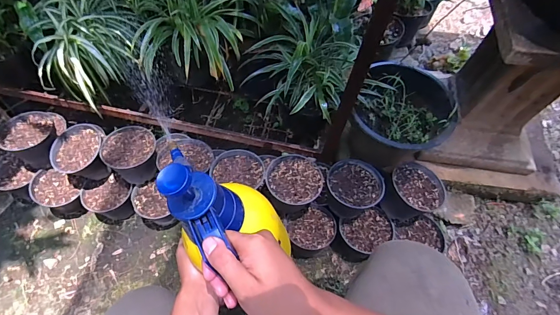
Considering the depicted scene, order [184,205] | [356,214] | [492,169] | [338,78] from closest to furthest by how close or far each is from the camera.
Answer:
[184,205], [338,78], [356,214], [492,169]

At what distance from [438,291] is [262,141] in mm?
557

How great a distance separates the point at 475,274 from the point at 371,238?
1.045 ft

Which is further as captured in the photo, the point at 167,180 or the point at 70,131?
the point at 70,131

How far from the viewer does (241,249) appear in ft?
1.01

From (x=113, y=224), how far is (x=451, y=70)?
1140mm

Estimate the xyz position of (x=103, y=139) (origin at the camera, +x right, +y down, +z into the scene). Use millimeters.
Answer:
(-424, -42, 754)

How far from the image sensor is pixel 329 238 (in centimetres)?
76.3

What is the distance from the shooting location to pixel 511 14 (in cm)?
63.9

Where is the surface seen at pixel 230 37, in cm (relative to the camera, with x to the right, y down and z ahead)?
(-12.3, -29.5, 80.4)

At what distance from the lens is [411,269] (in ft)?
1.31

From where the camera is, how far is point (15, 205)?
835mm

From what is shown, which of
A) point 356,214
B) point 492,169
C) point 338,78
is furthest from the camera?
point 492,169

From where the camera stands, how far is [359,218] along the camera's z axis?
80.5cm

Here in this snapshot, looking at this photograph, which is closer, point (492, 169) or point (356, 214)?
point (356, 214)

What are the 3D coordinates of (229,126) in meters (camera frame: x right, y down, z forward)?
(-0.164, -0.099, 1.038)

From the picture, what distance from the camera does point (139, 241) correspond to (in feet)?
2.66

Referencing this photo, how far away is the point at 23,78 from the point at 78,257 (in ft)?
1.72

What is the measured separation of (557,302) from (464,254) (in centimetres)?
23.4

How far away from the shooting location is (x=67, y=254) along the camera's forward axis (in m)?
0.78

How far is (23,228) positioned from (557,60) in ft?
4.21

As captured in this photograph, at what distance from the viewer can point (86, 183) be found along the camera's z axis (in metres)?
0.80
